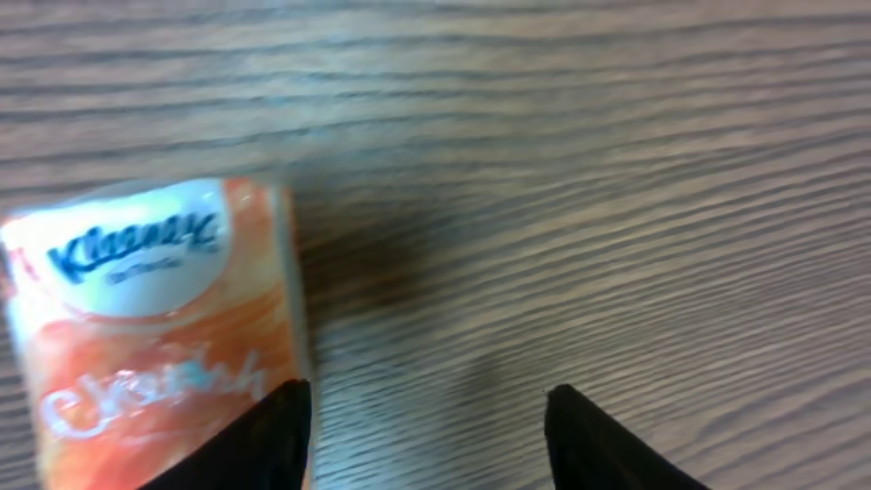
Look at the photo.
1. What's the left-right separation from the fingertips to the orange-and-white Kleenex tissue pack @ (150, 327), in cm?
Approximately 5.5 centimeters left.
